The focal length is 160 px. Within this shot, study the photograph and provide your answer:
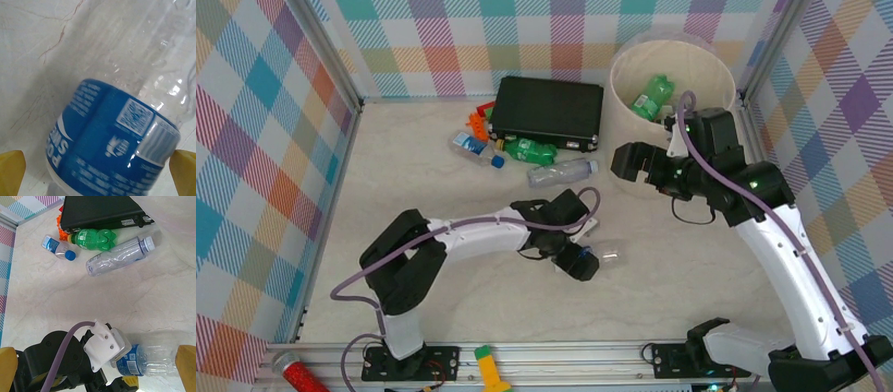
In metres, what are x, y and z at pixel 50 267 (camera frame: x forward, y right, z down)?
(0.599, -0.178, -0.101)

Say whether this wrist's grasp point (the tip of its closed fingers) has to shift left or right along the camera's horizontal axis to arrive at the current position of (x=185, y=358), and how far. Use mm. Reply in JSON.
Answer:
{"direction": "right", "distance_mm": 48}

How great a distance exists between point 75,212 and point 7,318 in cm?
54.1

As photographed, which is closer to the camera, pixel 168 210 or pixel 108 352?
pixel 168 210

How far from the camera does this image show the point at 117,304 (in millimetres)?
426

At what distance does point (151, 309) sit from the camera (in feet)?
1.238

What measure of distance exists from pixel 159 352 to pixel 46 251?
0.528 metres

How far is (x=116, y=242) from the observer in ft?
1.505

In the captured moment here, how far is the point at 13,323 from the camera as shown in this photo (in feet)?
2.213

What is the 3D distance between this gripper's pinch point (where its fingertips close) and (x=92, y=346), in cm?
18.1

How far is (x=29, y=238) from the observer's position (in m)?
0.717

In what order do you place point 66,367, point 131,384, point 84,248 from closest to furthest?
point 66,367 < point 131,384 < point 84,248

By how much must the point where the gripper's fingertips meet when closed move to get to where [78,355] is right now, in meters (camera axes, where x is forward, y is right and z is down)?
(0.116, -0.024, 0.045)

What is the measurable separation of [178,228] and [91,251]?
356 mm

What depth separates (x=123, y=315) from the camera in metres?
0.413

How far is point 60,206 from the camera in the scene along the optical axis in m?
0.638

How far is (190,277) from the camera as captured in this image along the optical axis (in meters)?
0.345

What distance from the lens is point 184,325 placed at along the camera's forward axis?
336mm

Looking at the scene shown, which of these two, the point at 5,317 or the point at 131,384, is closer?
the point at 131,384

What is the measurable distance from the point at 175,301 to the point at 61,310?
344mm

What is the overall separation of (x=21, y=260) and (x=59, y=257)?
0.296 meters

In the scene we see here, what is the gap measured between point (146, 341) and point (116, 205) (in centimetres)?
33.7

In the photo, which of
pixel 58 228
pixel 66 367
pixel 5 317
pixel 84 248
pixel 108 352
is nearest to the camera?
pixel 66 367

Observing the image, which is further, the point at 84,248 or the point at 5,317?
the point at 5,317

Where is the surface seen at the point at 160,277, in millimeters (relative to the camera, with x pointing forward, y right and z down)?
(379, 145, -40)

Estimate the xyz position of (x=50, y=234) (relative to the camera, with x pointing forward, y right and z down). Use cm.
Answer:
(63.6, -19.2, -24.0)

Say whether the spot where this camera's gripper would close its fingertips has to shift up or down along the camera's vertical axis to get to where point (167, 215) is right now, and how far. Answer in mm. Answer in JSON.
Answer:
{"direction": "up", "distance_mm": 109}
